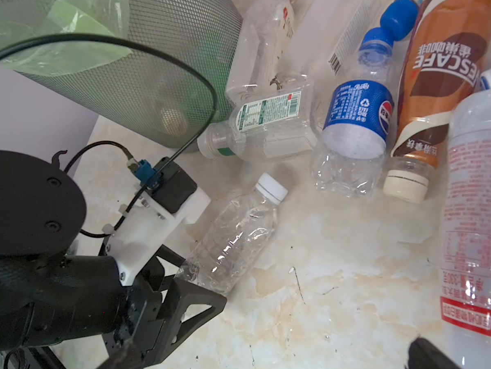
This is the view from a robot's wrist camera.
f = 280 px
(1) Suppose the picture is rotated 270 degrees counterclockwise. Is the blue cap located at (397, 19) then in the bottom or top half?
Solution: bottom
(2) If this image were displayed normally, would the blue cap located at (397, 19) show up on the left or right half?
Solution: right
